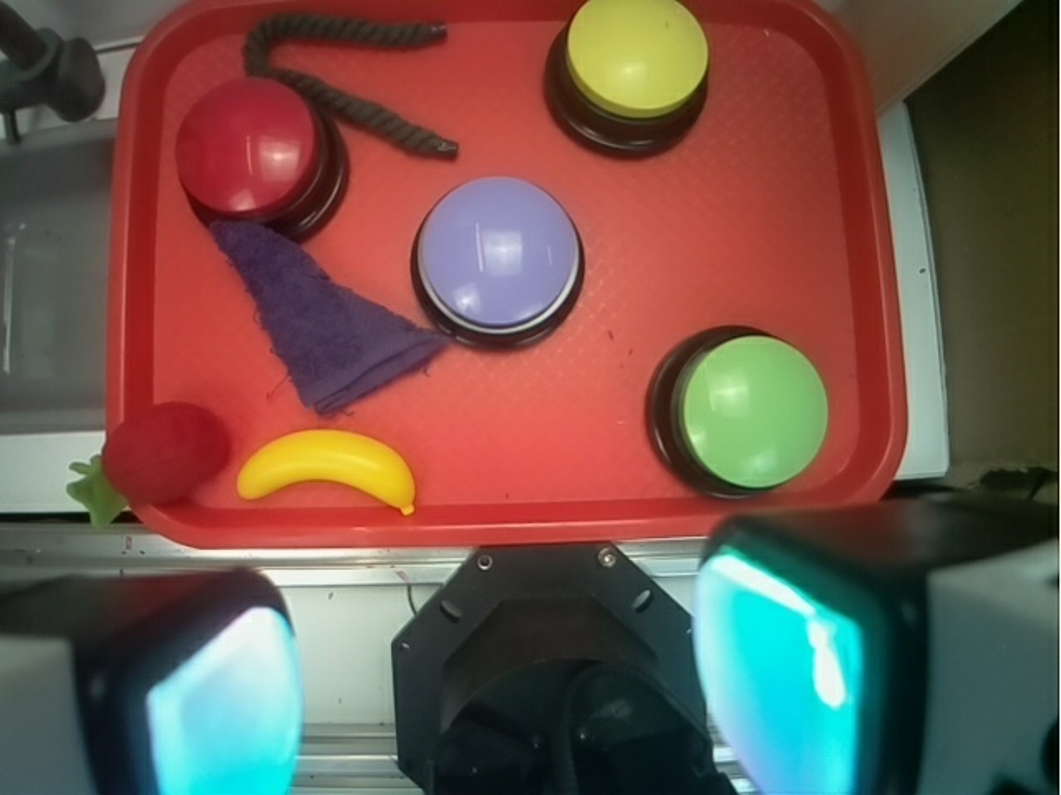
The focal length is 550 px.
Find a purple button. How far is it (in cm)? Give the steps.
Position in the image: (496, 250)
Endpoints: (413, 258), (581, 258)
Size in the image = 581 − 413 = 168 px
Actual size ≈ 7.9 cm
Depth = focal length × actual size / size in the image = 550 × 7.9 / 168 = 25.9 cm
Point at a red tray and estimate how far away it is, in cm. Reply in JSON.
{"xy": [781, 217], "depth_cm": 29.4}
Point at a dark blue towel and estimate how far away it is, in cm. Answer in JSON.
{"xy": [314, 323], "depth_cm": 26.7}
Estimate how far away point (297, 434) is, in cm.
26.3
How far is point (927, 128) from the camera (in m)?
0.295
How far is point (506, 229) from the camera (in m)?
0.250
